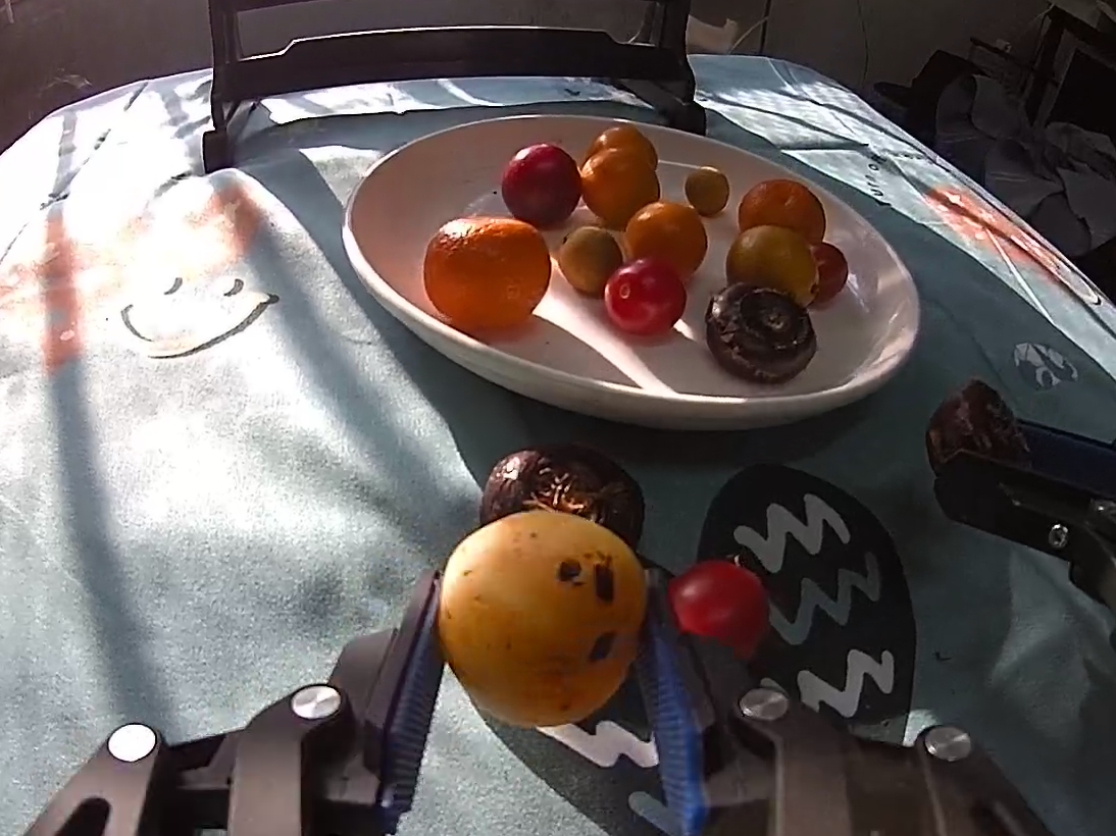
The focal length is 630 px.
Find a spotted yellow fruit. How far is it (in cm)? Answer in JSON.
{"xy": [540, 614], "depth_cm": 9.6}
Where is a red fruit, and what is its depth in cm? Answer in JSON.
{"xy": [540, 186], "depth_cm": 28.0}
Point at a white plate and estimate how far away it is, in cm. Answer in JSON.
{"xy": [433, 171], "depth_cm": 30.1}
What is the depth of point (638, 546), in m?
0.183
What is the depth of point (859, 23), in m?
1.001
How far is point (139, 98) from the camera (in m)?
0.448
